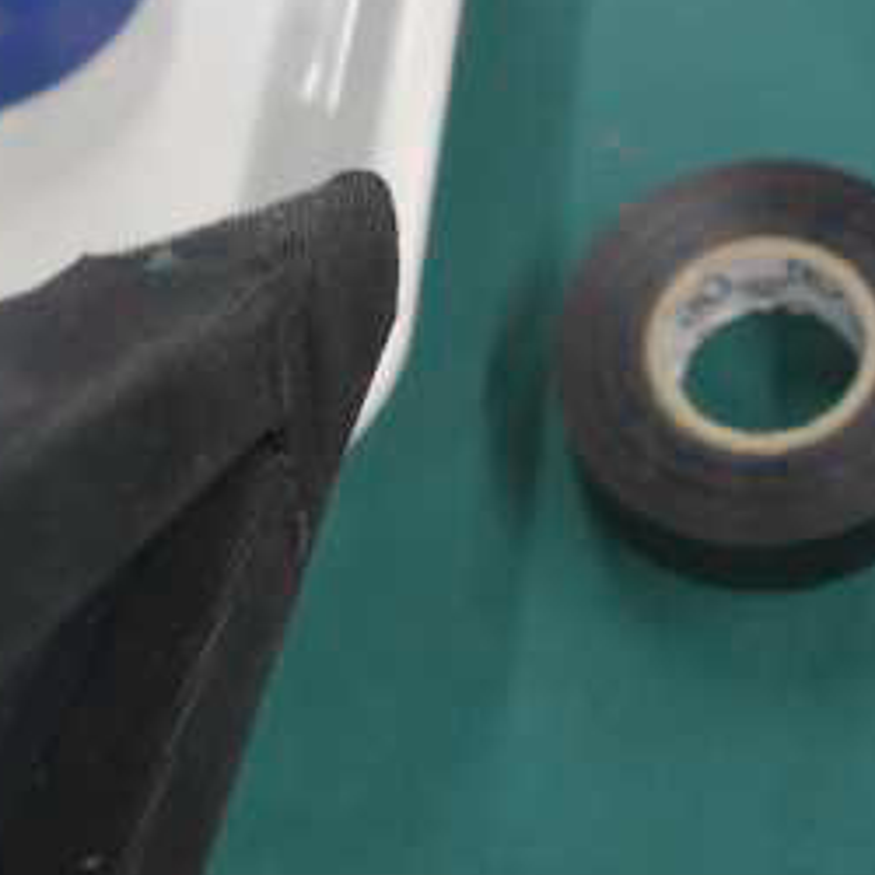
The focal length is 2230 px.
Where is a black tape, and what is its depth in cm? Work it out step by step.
Pixel: (736, 512)
Opposite edges: (766, 162), (766, 582)
Apparent size = 582 - 162 = 420 px
Physical size ~ 6.8 cm
Depth = focal length * physical size / apparent size = 2230 * 6.8 / 420 = 36.1 cm
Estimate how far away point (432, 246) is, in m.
0.38
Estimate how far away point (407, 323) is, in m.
0.33
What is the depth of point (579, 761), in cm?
33.1
